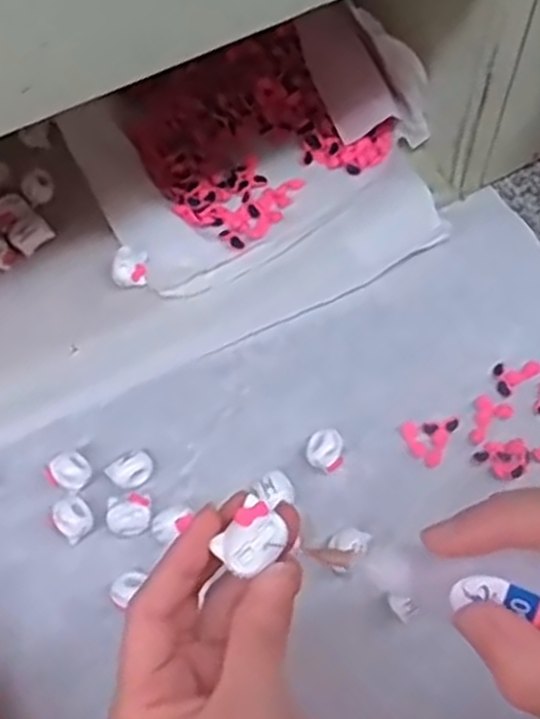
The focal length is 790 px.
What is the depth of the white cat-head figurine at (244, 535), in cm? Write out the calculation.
Edge pixels: (275, 511), (227, 571)
Real size ≈ 2.7 cm
Apparent size = √((275 − 227)² + (571 − 511)²) = 77 px
Depth = focal length × real size / apparent size = 790 × 2.7 / 77 = 27.7 cm
